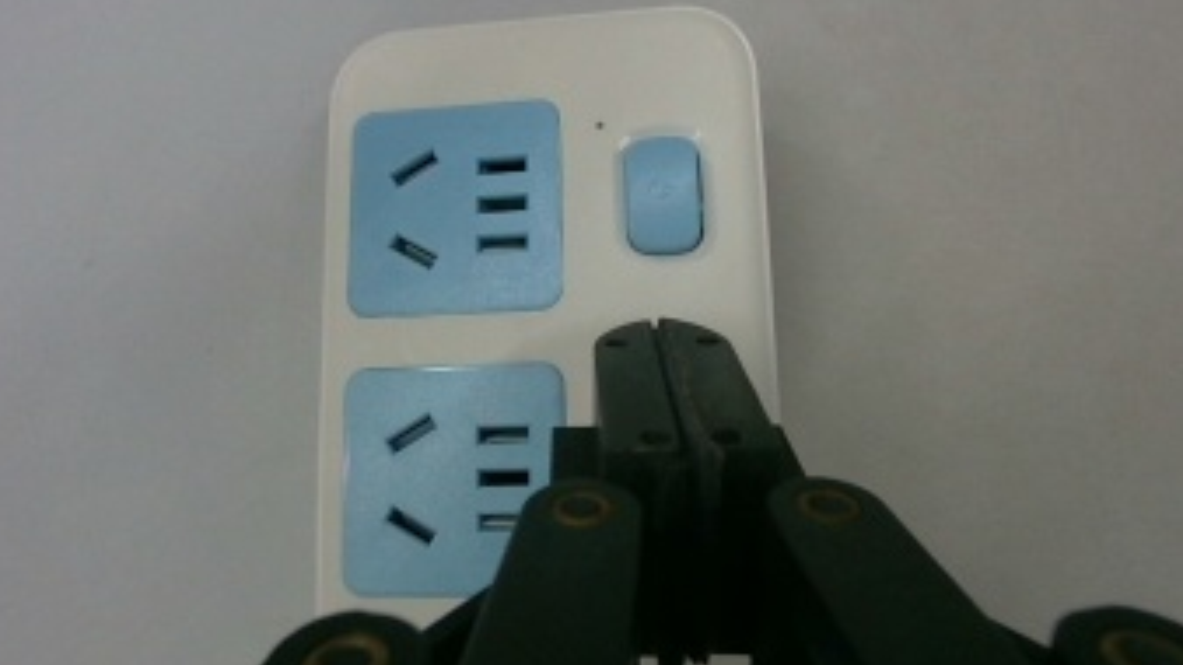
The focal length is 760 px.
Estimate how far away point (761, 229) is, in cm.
11.9
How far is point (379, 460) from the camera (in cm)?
11.8
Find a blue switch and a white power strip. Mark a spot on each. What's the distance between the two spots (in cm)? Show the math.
Blue switch: at (663, 190), depth ≈ 11.9 cm
White power strip: at (554, 264), depth ≈ 12.0 cm
Offset across the image ≈ 2.1 cm
Depth offset = 12.0 − 11.9 = 0.1 cm
Straight-line distance = √(offset across the image² + depth offset²) = √(2.1² + 0.1²) = 2.1 cm
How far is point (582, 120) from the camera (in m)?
0.123
